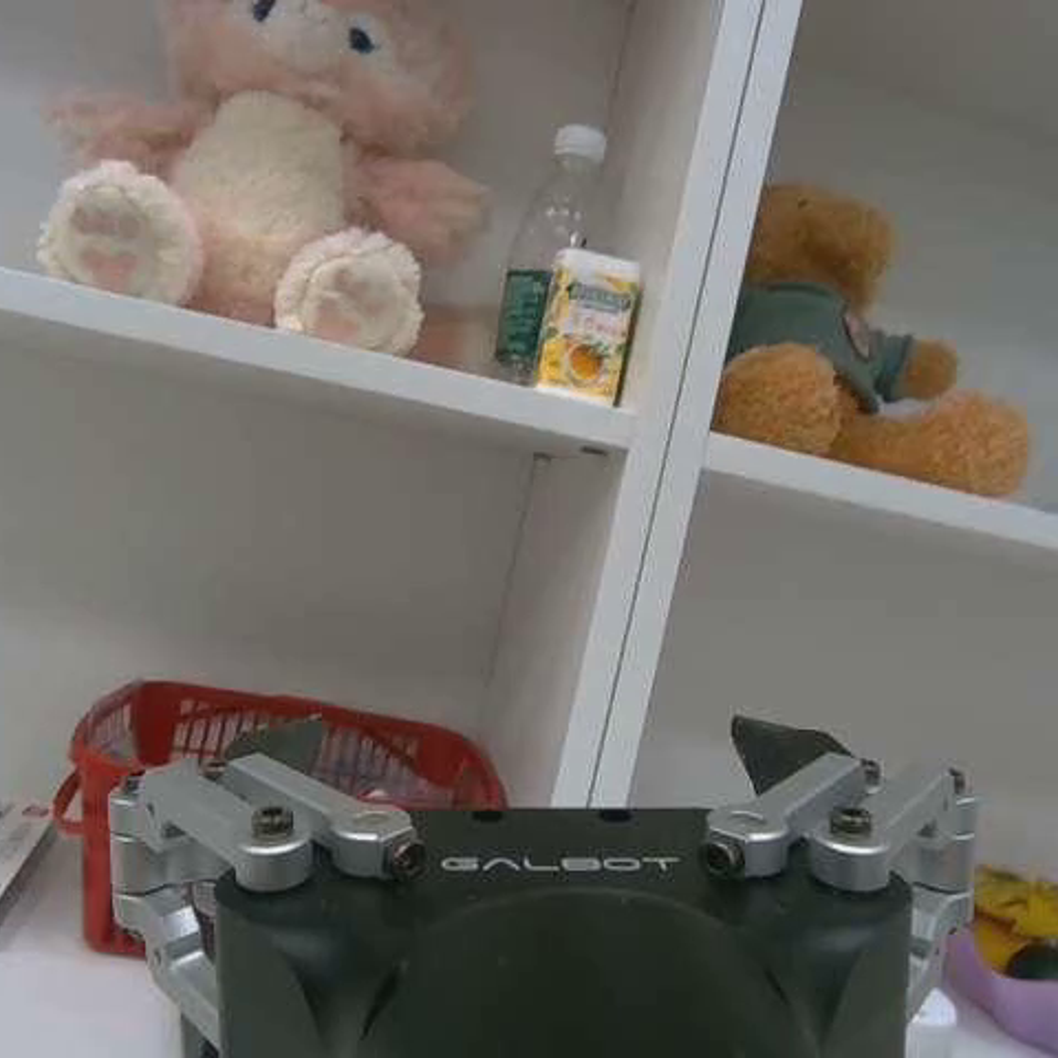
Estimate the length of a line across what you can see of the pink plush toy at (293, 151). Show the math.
Real size ≈ 23.5 cm
Opposite edges: (74, 102), (484, 194)
Size in pixels = √((484 − 74)² + (194 − 102)²) = 420 px
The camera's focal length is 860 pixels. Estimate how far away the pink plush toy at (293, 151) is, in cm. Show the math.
Distance from the camera = focal length × real size ÷ size in pixels = 860 × 23.5 ÷ 420 = 48.1 cm
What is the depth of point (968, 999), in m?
0.625
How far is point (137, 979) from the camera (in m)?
0.455
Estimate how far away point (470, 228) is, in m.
0.525
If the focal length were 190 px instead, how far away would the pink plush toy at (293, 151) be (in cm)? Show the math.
Distance from the camera = focal length × real size ÷ size in pixels = 190 × 23.5 ÷ 420 = 10.6 cm
